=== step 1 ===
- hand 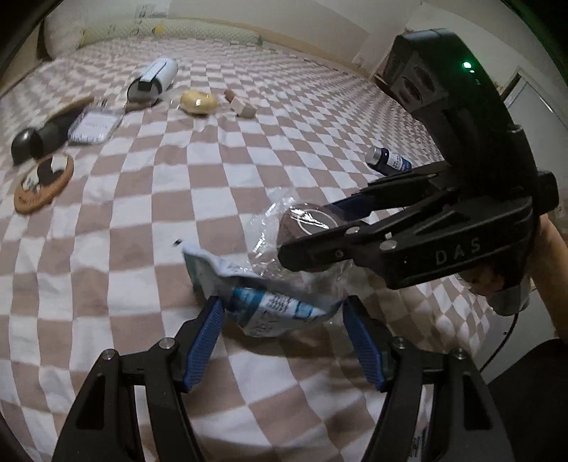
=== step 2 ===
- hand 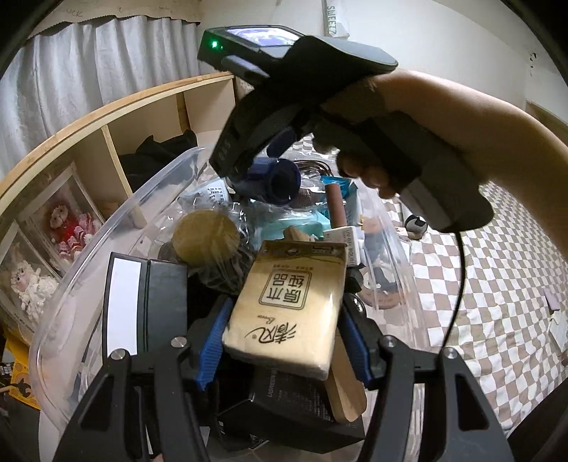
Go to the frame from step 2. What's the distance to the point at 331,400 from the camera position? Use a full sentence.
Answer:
Along the camera's viewing axis, the point at 331,400 is 108 millimetres out.
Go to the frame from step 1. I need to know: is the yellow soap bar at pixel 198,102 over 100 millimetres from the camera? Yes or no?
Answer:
Yes
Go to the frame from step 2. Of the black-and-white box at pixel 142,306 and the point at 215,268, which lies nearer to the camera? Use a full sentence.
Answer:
When the black-and-white box at pixel 142,306 and the point at 215,268 are compared by distance to the camera, the closer is the black-and-white box at pixel 142,306.
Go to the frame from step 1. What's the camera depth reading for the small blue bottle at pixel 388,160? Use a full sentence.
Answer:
Looking through the camera, the small blue bottle at pixel 388,160 is about 359 millimetres away.
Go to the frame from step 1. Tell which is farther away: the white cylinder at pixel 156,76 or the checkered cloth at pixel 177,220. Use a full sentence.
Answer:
Depth comparison of the white cylinder at pixel 156,76 and the checkered cloth at pixel 177,220: the farther is the white cylinder.
